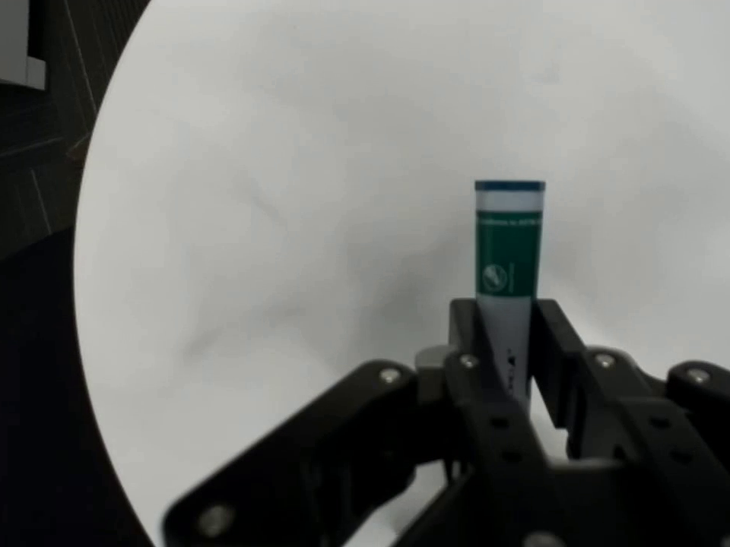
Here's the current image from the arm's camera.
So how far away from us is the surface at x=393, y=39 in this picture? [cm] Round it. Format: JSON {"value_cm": 32}
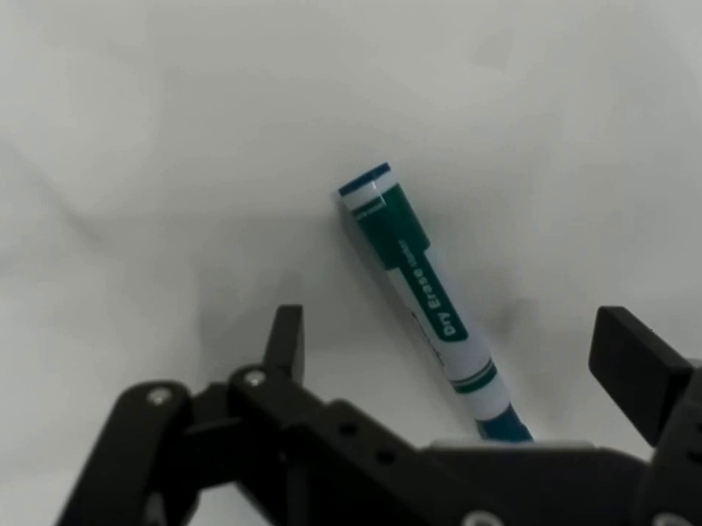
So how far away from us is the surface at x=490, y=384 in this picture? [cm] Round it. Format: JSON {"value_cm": 19}
